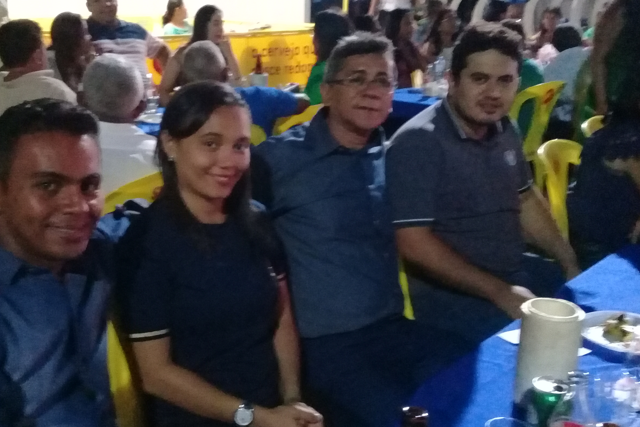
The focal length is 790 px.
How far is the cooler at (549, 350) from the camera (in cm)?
131.0
